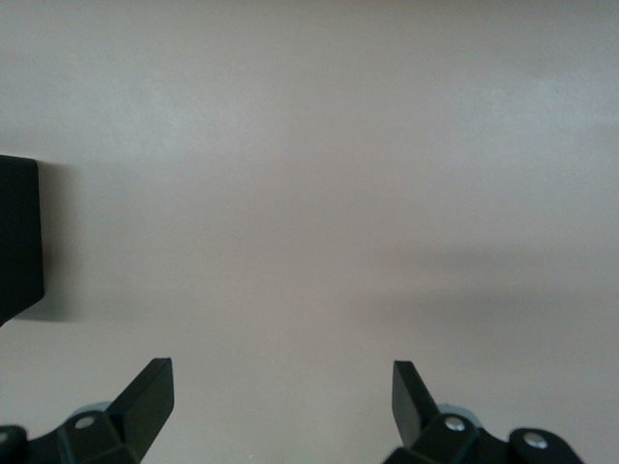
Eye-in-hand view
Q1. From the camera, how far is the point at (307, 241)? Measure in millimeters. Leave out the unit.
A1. 569

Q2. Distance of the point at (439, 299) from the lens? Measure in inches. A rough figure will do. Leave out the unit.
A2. 23

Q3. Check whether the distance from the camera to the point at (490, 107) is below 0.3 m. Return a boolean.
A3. False

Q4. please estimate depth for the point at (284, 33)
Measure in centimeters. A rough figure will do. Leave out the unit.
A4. 53

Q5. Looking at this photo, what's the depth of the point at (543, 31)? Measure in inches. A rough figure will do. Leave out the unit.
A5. 20

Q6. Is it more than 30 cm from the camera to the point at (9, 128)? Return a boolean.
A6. True

